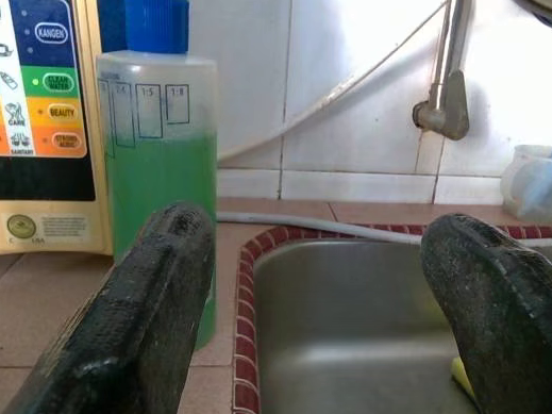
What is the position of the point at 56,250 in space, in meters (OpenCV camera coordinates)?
(-0.160, 0.032, 0.319)

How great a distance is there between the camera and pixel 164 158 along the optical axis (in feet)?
0.70

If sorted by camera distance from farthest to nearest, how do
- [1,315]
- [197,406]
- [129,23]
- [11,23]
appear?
1. [1,315]
2. [11,23]
3. [197,406]
4. [129,23]

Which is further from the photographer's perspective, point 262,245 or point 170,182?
point 262,245

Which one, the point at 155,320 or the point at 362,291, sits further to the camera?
the point at 362,291

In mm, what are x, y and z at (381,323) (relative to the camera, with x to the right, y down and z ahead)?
(116, 128, 474)

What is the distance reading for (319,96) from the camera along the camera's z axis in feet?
1.53

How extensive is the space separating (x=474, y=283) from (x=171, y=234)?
59 millimetres

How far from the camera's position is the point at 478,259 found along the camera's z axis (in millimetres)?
80

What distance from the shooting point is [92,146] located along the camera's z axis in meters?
0.29

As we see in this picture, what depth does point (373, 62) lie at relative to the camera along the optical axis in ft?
1.36

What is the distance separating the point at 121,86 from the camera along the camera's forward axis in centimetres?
20.2

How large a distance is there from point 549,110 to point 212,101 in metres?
0.45

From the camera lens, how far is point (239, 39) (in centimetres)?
43.8

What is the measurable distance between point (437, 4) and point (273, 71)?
17.2 centimetres

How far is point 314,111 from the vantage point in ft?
1.48

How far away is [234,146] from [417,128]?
0.694 ft

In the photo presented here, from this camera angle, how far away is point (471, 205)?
0.53 meters

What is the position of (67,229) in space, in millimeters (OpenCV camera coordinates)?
(-149, 16, 312)

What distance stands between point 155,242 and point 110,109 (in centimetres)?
15.1

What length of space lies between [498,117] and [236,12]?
1.055 ft

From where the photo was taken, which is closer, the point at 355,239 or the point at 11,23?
the point at 11,23

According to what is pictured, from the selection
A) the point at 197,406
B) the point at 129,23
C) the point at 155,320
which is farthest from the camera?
the point at 197,406
